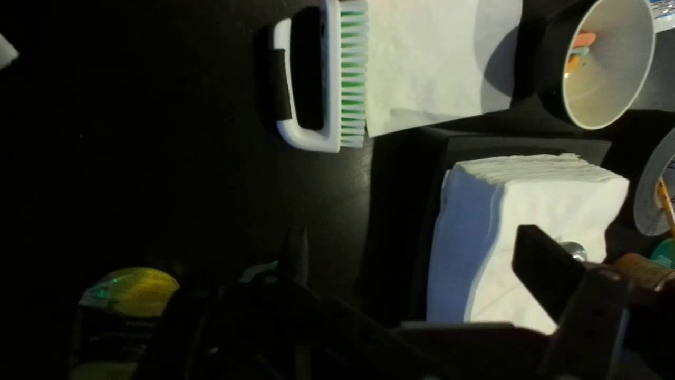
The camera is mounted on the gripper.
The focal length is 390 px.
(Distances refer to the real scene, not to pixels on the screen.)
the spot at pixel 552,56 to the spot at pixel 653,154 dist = 23.1 centimetres
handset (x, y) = Not found
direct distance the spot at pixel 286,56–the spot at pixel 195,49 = 5.9 centimetres
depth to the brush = 25.7 centimetres
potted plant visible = No
